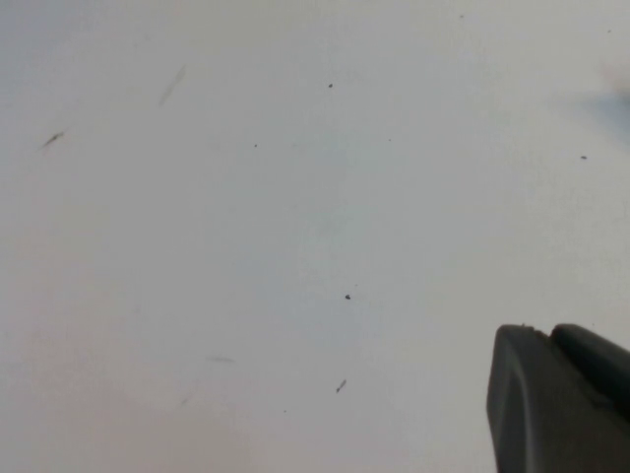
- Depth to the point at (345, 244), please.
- Looking through the camera, the point at (345, 244) is about 33.3 cm away.
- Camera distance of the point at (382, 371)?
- From the look of it, the point at (382, 371) is 27.7 cm from the camera.
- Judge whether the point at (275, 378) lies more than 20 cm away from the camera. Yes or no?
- yes
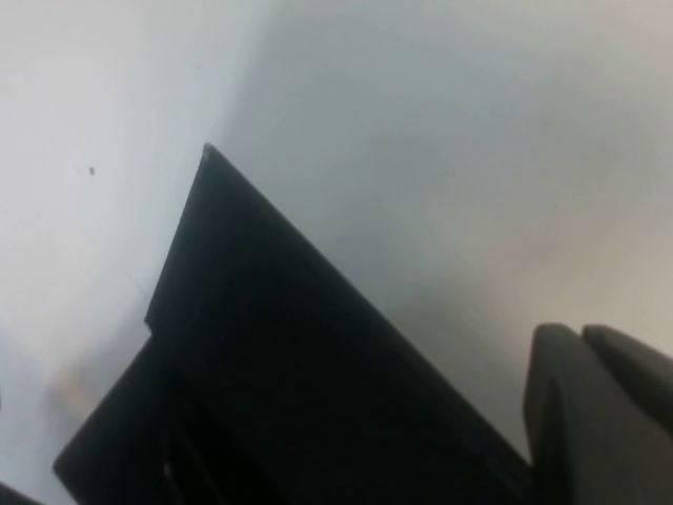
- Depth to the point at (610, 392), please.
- Looking through the camera, the point at (610, 392) is about 9.2 cm away.
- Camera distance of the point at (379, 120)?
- From the look of it, the point at (379, 120) is 22.4 cm from the camera.
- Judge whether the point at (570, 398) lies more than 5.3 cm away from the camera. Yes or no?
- yes
